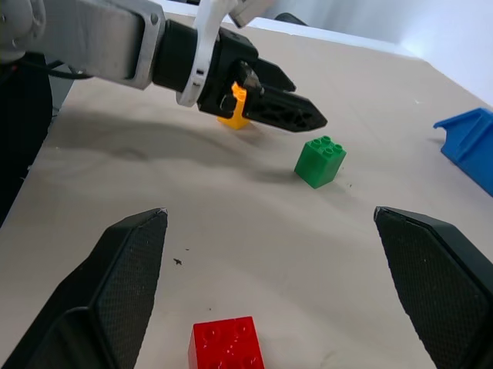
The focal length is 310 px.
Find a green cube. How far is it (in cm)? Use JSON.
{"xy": [322, 155], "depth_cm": 27.9}
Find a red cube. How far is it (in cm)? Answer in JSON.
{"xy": [221, 344], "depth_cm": 13.7}
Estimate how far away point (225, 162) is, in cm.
29.3
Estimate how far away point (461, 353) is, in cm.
6.4
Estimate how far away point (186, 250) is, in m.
0.21
